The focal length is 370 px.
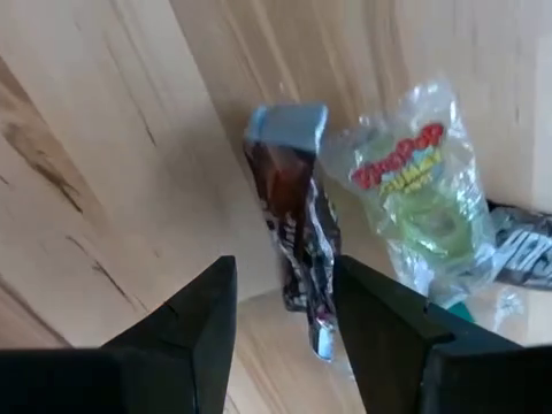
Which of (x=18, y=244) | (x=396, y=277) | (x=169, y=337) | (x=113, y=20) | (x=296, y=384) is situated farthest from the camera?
(x=296, y=384)

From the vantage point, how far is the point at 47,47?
89 millimetres

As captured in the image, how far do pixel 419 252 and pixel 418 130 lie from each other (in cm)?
3.7

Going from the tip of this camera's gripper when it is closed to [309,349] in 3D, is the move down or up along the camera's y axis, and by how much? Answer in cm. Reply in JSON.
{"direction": "down", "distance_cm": 4.0}

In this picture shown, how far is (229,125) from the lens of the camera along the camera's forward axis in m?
0.10

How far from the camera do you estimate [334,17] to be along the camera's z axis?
9.4 centimetres

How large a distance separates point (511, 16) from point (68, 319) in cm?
16.8

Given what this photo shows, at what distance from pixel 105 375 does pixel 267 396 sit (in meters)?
0.15

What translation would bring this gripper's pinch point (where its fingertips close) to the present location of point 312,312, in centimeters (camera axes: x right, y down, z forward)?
(0.7, 1.5, 1.2)

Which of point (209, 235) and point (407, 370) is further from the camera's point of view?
point (209, 235)

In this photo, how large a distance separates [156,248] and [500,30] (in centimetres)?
11.7

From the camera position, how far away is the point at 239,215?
4.71 inches

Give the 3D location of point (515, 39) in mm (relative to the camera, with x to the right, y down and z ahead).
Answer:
(63, -44, 102)

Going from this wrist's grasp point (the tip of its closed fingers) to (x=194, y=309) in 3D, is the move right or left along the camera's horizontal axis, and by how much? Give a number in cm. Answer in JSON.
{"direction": "left", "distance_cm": 2.0}

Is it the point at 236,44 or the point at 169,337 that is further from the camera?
the point at 236,44

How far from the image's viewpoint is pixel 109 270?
4.92 inches

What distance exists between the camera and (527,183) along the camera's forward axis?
12.6 cm

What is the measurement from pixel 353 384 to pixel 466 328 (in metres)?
0.12

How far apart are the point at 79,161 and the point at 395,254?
95 millimetres

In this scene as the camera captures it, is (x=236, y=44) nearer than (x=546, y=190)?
Yes

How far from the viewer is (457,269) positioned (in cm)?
11.7

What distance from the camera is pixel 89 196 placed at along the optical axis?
0.361 feet

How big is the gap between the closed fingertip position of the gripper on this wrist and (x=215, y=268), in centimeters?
2.5

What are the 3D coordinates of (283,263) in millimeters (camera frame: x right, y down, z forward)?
(2, 20, 131)

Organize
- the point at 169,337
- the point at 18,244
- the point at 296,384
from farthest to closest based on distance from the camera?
the point at 296,384, the point at 18,244, the point at 169,337

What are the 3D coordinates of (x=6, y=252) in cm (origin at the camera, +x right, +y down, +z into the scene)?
(-8.8, 1.5, 11.7)

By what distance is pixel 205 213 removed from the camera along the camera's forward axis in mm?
118
